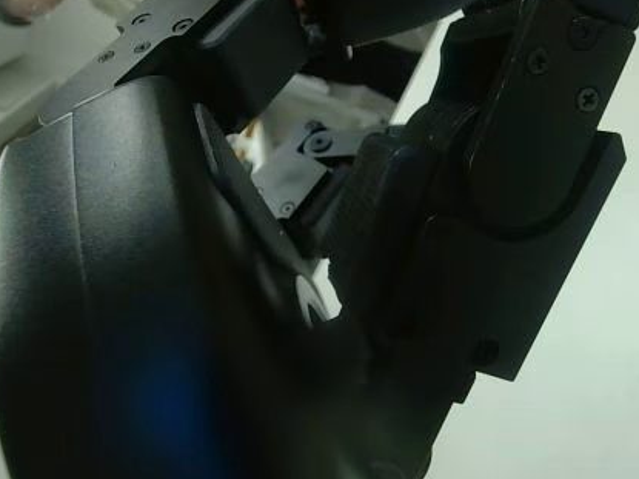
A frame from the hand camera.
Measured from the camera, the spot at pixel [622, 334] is 21 centimetres away.
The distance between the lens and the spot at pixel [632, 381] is 20 centimetres.
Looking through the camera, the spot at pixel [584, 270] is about 24 centimetres away.
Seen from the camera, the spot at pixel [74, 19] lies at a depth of 235 centimetres.
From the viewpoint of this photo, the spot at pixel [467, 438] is 29 centimetres away.
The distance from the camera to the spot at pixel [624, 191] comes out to 23 centimetres.
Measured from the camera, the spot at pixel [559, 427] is 23 centimetres away.
